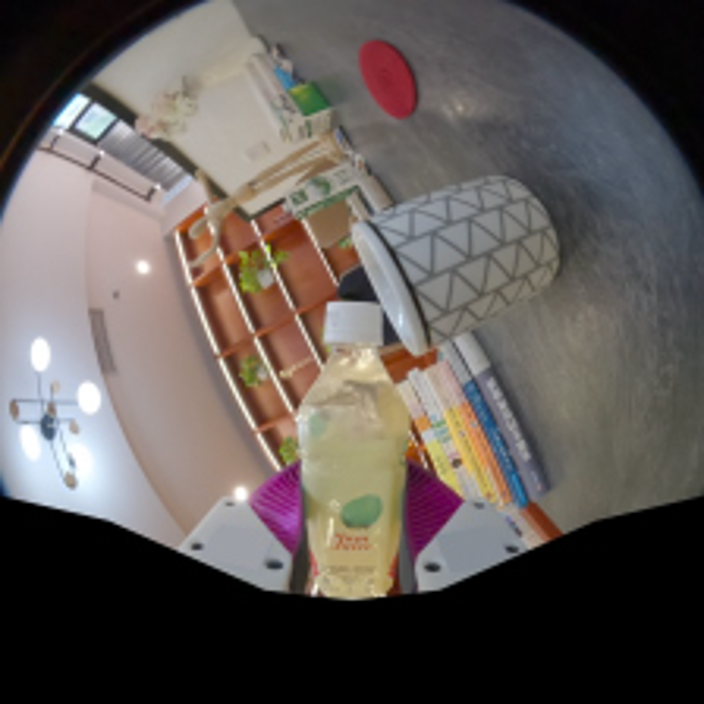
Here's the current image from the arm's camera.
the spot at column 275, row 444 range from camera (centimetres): 254
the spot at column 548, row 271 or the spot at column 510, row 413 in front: spot at column 548, row 271
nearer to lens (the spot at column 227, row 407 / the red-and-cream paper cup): can't see any red-and-cream paper cup
